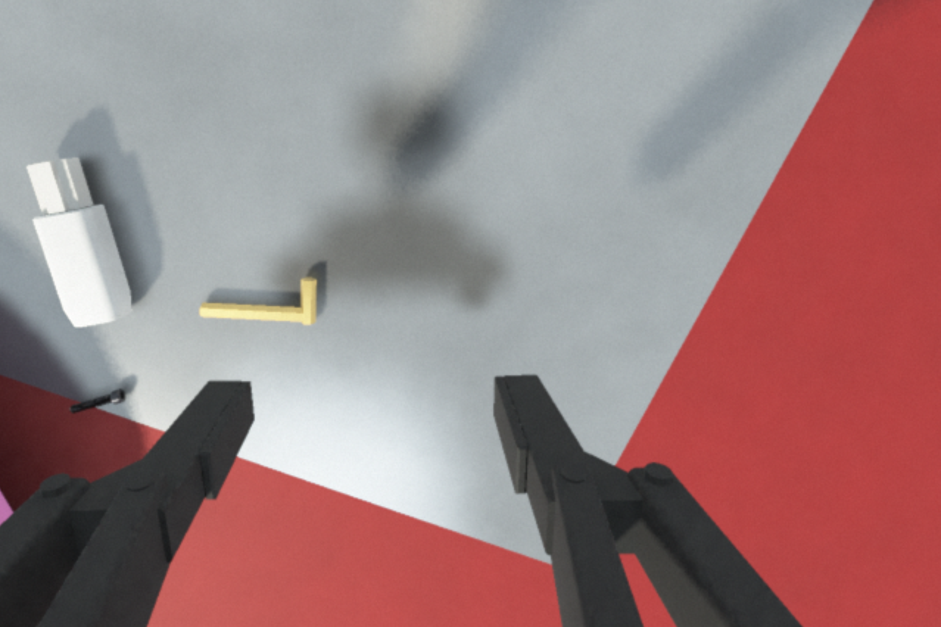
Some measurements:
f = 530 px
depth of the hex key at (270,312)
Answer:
17.0 cm
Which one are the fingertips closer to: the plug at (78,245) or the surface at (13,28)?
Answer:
the plug at (78,245)
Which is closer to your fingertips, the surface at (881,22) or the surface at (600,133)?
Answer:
the surface at (600,133)
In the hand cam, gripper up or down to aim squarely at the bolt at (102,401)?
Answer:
down
